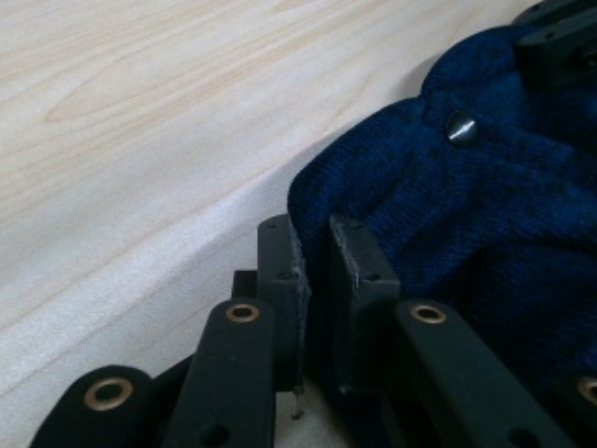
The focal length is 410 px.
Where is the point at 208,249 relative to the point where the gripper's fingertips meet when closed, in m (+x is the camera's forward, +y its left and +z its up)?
(0.001, 0.029, 0.000)

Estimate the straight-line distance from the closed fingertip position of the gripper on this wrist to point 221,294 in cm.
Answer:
2.7

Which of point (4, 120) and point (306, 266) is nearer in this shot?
point (306, 266)

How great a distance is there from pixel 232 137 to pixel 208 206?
2.8 cm

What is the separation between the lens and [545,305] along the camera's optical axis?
88 millimetres

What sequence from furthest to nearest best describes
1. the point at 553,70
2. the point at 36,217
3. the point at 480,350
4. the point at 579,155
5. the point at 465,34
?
the point at 465,34, the point at 553,70, the point at 579,155, the point at 36,217, the point at 480,350

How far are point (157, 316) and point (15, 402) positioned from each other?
36mm

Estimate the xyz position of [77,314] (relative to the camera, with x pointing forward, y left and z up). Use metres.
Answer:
(0.099, 0.056, -0.023)

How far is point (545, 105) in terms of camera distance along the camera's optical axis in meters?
0.161

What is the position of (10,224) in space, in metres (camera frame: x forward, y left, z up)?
(0.104, 0.078, 0.000)

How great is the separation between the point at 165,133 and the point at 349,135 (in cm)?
6.4

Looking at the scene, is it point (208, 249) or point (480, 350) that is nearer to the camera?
point (480, 350)

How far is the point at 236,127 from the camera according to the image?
5.34 inches

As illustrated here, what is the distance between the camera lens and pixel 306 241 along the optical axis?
0.300 feet

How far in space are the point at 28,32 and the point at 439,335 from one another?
15.8 centimetres

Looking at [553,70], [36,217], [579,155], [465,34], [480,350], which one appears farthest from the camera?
[465,34]

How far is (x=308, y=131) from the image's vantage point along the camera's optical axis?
0.468ft

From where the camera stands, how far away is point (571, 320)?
0.083m

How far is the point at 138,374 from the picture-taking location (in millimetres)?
60

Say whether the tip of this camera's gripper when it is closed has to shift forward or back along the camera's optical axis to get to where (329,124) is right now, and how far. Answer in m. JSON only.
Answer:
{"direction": "forward", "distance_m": 0.033}

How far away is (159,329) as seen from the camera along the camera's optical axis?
4.01 inches

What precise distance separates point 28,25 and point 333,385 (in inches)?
6.01

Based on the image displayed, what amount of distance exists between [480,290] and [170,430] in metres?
0.074

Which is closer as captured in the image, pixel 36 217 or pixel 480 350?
pixel 480 350

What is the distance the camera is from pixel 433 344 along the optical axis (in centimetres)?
6.4

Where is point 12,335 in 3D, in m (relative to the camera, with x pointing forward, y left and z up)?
(0.093, 0.069, -0.027)

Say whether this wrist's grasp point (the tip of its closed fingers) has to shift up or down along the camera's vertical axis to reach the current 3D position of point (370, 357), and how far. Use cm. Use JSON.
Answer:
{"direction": "down", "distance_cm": 1.8}
